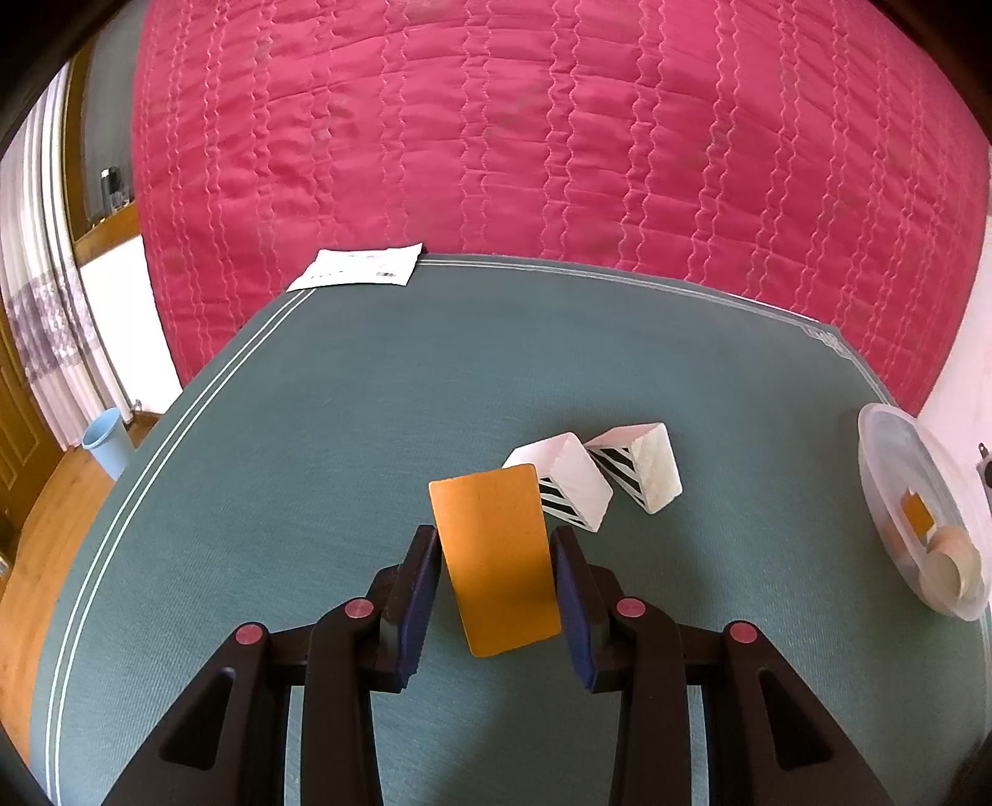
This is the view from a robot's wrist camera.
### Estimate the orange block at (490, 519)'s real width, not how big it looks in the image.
3 centimeters

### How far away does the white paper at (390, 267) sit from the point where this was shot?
39 centimeters

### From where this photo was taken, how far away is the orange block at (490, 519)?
10 centimeters

